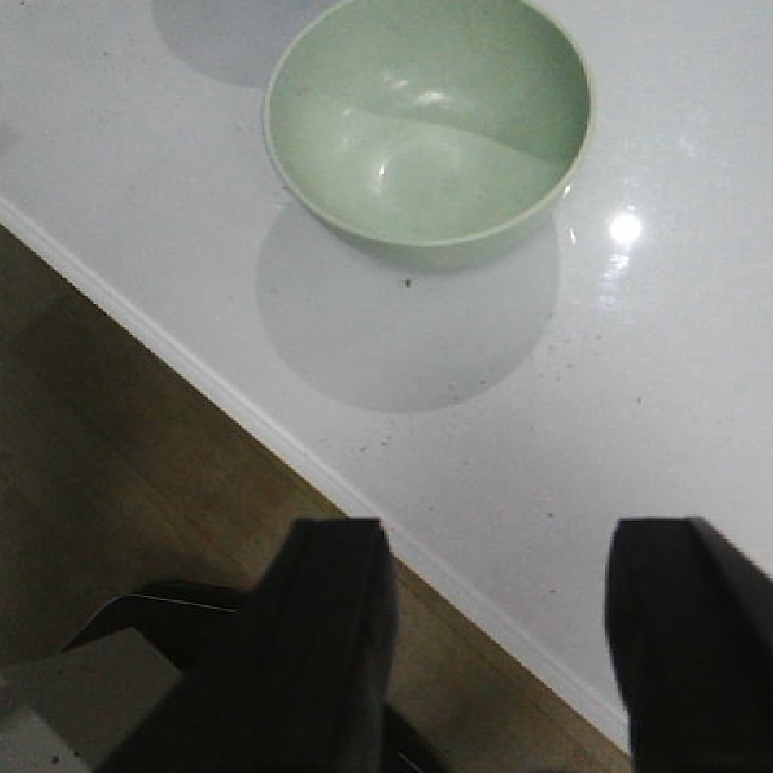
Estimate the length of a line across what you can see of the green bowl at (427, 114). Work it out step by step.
Physical span ≈ 12.8 cm
Opposite edges: (264, 128), (588, 128)
Span in the image = 588 - 264 = 324 px
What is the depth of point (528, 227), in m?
0.316
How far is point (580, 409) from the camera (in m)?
0.336
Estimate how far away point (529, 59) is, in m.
0.350
